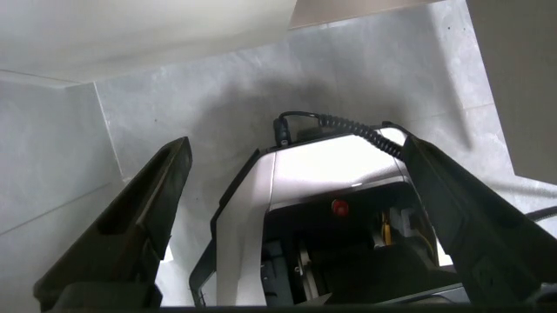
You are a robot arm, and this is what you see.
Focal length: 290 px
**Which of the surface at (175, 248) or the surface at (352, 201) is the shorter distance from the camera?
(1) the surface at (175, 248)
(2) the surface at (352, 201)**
(2) the surface at (352, 201)

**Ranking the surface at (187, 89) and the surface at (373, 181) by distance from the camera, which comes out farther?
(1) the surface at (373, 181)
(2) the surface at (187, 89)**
(2) the surface at (187, 89)

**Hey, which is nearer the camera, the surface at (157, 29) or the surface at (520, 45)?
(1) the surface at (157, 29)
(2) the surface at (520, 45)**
(1) the surface at (157, 29)

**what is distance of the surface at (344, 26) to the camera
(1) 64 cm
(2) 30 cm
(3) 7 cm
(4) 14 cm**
(1) 64 cm

